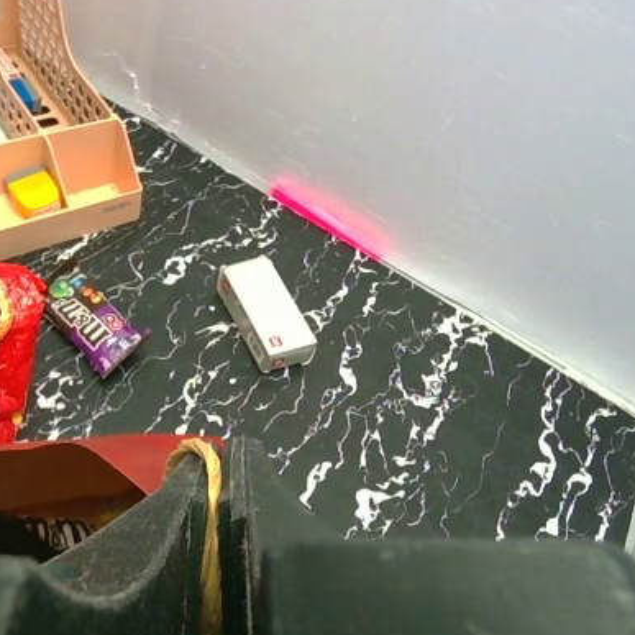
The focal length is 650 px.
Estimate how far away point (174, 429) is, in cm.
58.4
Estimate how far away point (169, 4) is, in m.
0.722
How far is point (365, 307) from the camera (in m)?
0.718
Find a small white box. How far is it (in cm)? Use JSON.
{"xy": [274, 328], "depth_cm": 62.9}
